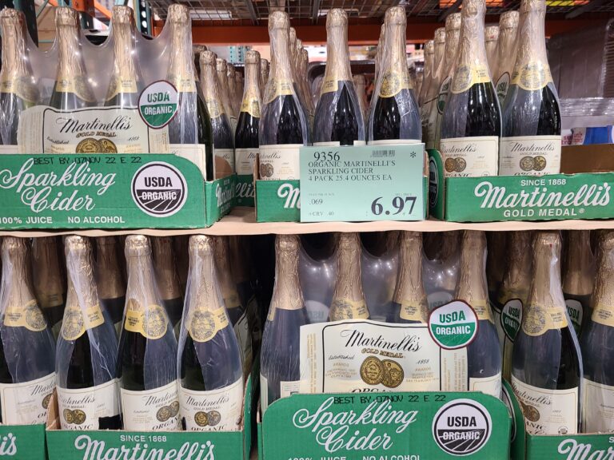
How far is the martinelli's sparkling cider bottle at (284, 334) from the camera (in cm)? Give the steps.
Edges: (287, 234), (263, 413)
Real span: about 25.6 cm
Apparent span = sqrt((287 - 263)^2 + (413 - 234)^2) = 181 px
Focal length: about 460 px
Depth = focal length * real span / apparent span = 460 * 25.6 / 181 = 65.1 cm
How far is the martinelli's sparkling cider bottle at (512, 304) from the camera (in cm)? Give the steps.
Edges: (529, 231), (502, 374)
Real span: about 22.0 cm
Apparent span = sqrt((529 - 502)^2 + (374 - 231)^2) = 146 px
Depth = focal length * real span / apparent span = 460 * 22.0 / 146 = 69.3 cm
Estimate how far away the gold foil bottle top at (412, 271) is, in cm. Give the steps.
Edges: (410, 231), (410, 306)
Real span: about 10.3 cm
Apparent span = 306 - 231 = 75 px
Depth = focal length * real span / apparent span = 460 * 10.3 / 75 = 63.2 cm
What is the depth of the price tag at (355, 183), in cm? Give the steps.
Edges: (299, 183), (424, 182)
Real span: about 18.3 cm
Apparent span = sqrt((424 - 299)^2 + (183 - 182)^2) = 125 px
Depth = focal length * real span / apparent span = 460 * 18.3 / 125 = 67.3 cm
